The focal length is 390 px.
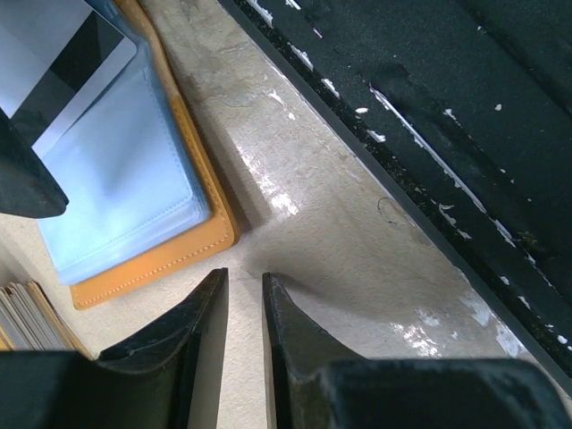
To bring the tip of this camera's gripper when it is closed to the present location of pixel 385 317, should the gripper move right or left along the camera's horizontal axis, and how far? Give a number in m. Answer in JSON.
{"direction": "right", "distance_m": 0.052}

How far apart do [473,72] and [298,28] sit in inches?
2.06

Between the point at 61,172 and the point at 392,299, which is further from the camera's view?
the point at 61,172

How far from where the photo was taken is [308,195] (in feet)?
0.453

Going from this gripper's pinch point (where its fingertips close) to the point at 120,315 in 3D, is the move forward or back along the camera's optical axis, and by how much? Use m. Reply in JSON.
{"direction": "forward", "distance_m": 0.051}

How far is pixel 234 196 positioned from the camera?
0.150 meters

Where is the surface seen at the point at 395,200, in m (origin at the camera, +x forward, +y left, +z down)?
(0.127, -0.035, -0.005)

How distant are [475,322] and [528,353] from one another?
18 millimetres

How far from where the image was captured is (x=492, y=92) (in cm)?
10.5

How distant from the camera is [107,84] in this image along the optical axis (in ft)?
0.472

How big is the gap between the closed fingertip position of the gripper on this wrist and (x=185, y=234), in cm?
2.9

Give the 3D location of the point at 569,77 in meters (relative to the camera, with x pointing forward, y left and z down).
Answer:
(0.098, -0.070, -0.034)

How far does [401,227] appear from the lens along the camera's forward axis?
5.07 inches

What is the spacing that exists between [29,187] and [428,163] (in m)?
0.125

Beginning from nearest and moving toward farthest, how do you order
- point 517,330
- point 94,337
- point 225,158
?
point 517,330 → point 225,158 → point 94,337

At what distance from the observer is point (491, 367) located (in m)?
0.034

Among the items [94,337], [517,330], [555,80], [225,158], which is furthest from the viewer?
[94,337]

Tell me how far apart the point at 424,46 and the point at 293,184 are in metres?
0.059

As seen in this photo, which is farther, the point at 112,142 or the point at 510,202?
the point at 112,142

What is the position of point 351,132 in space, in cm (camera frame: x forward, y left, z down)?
(12.5, -2.1, -2.6)

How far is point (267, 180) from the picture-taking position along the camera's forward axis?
0.143 meters

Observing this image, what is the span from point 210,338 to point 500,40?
104mm

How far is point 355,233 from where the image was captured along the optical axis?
0.445 feet

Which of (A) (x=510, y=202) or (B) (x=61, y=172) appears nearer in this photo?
(A) (x=510, y=202)

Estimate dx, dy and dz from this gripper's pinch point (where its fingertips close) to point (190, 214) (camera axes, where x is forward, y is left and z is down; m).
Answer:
(-0.005, 0.020, -0.025)

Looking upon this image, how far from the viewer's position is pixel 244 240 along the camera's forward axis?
0.154 metres

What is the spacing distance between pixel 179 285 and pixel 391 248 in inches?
3.85
